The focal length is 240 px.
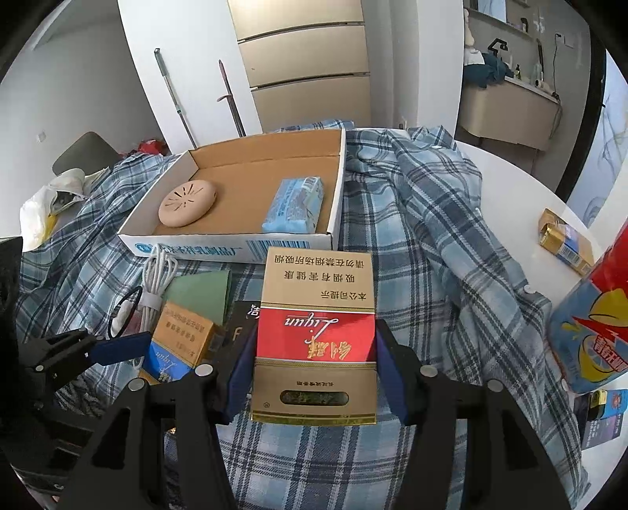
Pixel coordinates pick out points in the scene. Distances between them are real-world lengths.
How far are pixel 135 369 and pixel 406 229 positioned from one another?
0.882 feet

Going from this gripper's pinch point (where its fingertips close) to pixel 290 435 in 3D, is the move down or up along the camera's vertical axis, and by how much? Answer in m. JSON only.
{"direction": "down", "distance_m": 0.071}

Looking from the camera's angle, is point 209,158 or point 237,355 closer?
point 237,355

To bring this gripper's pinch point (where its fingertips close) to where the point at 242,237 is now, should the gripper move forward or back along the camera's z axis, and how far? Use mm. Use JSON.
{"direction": "forward", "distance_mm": 44}

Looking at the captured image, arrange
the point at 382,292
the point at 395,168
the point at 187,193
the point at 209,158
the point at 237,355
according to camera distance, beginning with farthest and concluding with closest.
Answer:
1. the point at 209,158
2. the point at 187,193
3. the point at 395,168
4. the point at 382,292
5. the point at 237,355

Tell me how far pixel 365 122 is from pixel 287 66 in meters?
0.437

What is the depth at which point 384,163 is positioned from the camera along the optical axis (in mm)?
238

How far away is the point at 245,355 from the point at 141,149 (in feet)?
10.452

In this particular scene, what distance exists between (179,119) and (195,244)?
174.7 centimetres

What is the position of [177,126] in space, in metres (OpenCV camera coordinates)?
(-1.003, -0.996, 1.367)

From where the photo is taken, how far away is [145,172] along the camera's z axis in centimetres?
37.6

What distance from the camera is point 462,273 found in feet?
0.446

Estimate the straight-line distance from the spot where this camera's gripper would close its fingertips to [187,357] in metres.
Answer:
0.086

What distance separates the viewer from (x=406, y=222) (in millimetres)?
201

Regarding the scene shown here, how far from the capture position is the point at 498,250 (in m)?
0.167

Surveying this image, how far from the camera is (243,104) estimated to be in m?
1.297

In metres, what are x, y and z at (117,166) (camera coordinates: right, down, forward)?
(-0.448, -0.219, 0.384)

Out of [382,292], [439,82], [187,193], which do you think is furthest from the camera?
[439,82]

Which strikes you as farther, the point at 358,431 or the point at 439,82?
the point at 439,82

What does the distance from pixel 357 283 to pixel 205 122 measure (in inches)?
70.70

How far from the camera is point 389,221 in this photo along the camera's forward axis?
0.206m

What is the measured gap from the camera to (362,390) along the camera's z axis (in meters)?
0.096

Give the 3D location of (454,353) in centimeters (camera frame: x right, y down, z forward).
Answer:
(8.4, 5.5, 11.9)

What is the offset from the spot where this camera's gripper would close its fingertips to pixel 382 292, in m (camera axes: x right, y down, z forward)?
(0.050, -0.014, 0.044)

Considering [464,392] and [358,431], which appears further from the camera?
[358,431]

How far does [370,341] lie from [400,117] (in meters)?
1.533

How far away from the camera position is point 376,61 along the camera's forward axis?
1050 mm
